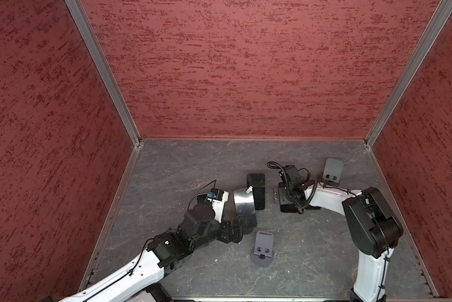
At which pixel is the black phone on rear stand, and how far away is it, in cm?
(258, 181), 94.0 cm
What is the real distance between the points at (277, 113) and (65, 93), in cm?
80.8
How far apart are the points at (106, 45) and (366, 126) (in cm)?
118.6
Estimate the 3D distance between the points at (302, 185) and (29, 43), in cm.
84.7
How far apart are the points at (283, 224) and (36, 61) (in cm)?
92.8
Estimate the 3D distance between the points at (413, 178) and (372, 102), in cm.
36.9
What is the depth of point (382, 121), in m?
1.16
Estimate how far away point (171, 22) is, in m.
0.83
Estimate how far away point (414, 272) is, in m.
0.84
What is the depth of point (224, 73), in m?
0.97
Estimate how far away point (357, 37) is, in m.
0.87
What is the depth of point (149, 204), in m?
1.00
